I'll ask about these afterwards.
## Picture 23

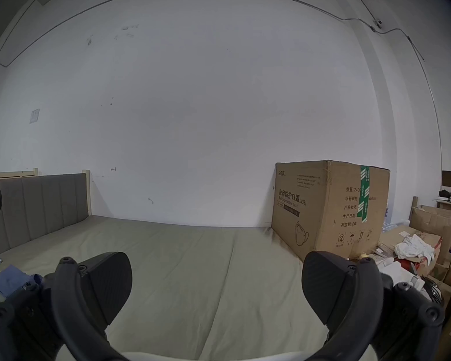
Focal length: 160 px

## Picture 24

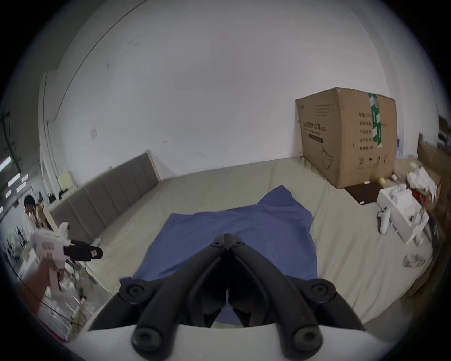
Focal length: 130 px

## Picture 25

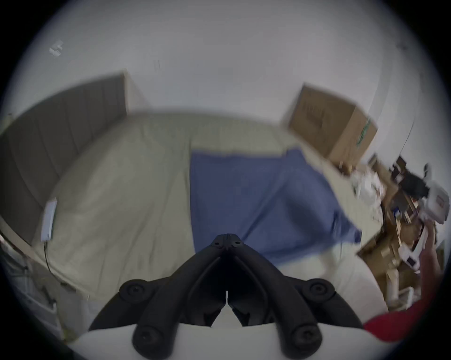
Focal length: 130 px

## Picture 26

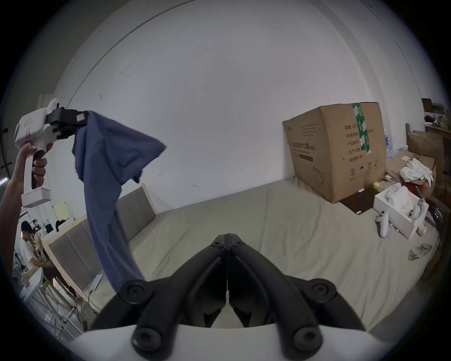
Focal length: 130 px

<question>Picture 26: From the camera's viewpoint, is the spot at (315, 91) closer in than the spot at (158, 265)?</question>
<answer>no</answer>
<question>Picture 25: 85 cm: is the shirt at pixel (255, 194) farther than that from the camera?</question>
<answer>no</answer>
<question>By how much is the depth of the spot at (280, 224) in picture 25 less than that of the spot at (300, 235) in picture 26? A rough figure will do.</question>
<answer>13 cm</answer>
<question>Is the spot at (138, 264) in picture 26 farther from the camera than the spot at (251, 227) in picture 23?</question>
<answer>no</answer>
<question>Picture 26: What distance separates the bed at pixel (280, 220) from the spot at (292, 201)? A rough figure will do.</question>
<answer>18 cm</answer>
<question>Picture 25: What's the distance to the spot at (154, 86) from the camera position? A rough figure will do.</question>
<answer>78 cm</answer>
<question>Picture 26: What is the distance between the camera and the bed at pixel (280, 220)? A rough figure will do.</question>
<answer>62 cm</answer>
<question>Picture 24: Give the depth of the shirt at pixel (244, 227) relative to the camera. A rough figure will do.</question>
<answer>50 cm</answer>
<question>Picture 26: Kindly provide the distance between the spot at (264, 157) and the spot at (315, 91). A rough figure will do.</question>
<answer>84 cm</answer>
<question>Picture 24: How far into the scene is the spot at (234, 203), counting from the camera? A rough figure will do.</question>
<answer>67 cm</answer>
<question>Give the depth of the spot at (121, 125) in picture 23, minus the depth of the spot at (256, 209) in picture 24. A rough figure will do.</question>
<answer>50 cm</answer>
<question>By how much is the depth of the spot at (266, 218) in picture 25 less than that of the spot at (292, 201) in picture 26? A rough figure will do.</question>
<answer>39 cm</answer>
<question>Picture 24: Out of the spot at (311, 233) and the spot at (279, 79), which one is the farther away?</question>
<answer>the spot at (279, 79)</answer>
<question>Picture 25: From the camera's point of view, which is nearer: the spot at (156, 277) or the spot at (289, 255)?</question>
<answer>the spot at (156, 277)</answer>
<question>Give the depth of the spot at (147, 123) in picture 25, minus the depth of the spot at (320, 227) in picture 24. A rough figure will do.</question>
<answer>32 cm</answer>
